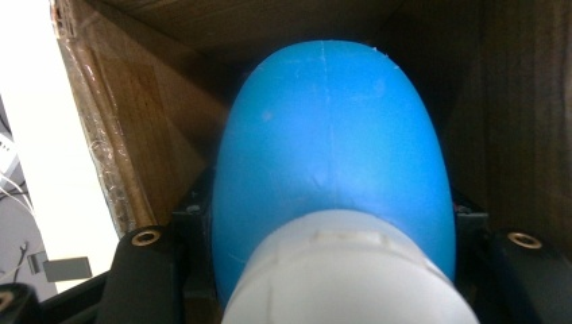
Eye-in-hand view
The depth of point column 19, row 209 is 100.6 cm.
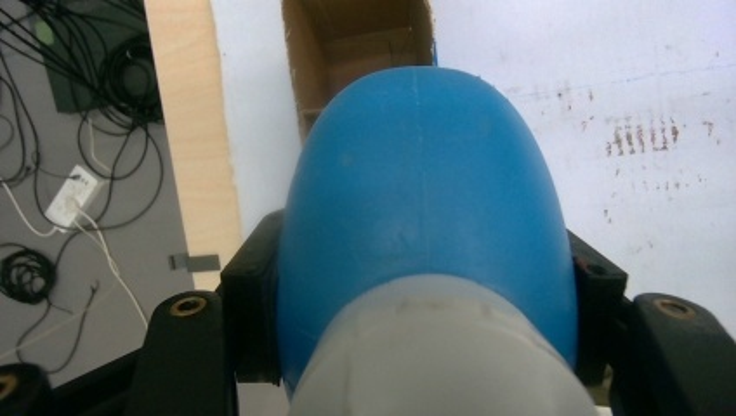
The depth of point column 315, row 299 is 7.0 cm.
